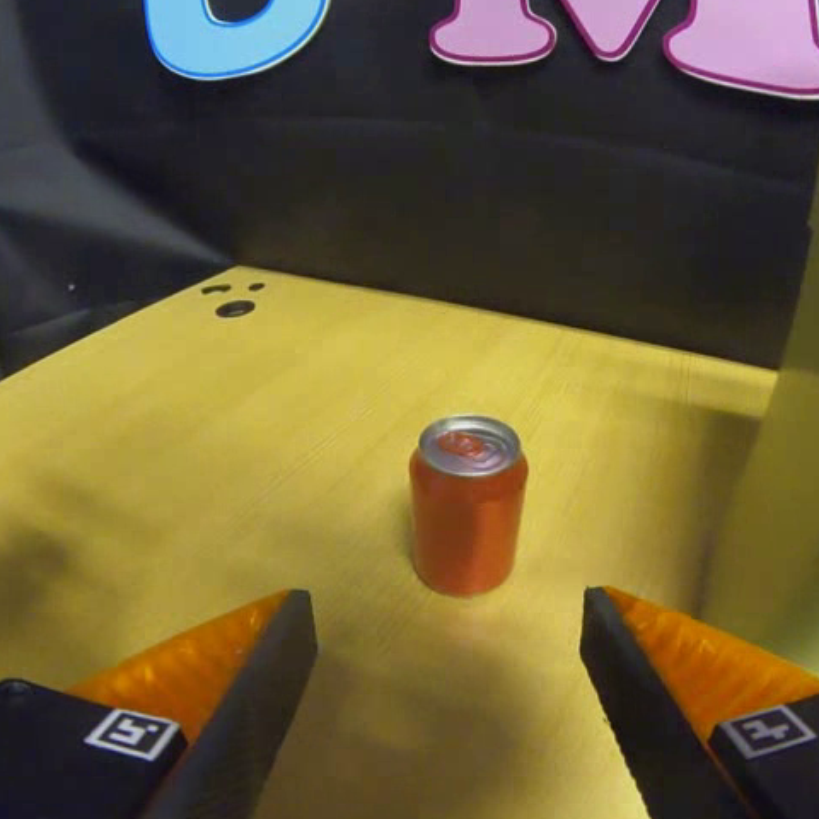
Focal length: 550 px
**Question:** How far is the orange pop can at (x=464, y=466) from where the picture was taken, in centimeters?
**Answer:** Maybe 27.1 cm.

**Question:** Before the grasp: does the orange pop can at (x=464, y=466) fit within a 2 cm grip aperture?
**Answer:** No

